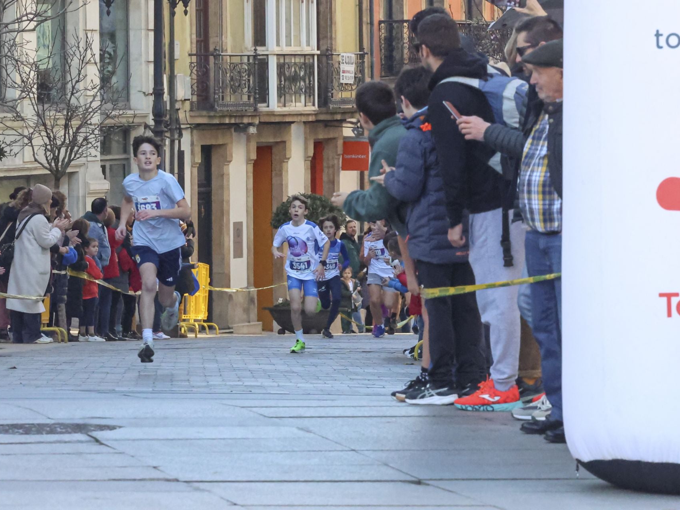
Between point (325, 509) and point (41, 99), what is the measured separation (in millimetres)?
21823

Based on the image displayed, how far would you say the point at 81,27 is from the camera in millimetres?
31304

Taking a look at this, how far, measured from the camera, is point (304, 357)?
16123 mm

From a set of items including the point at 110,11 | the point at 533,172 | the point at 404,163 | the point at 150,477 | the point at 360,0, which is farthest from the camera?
the point at 360,0

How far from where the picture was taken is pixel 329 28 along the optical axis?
41499 millimetres

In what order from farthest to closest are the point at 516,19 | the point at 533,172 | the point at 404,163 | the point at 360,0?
1. the point at 360,0
2. the point at 516,19
3. the point at 404,163
4. the point at 533,172

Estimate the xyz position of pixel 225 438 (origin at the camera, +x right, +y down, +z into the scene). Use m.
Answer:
(-0.54, 0.86, 7.77)

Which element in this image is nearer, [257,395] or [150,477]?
[150,477]

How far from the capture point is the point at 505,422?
27.7 ft

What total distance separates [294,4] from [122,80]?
7325mm

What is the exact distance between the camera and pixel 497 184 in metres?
8.91

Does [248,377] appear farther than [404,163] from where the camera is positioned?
Yes

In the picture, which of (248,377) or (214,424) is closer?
(214,424)

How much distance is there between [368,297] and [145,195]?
13.4 meters

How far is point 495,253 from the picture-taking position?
29.0 ft

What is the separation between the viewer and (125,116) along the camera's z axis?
3309 cm

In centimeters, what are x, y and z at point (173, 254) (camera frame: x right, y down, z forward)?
(-145, -1, 1437)

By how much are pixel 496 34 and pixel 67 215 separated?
22.5m

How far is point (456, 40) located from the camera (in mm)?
9295

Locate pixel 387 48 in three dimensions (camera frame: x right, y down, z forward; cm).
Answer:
(127, -555, 4454)

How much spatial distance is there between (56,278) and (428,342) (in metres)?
10.3

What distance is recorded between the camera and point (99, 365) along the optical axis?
14.1 meters

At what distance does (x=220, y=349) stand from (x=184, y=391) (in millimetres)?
6597
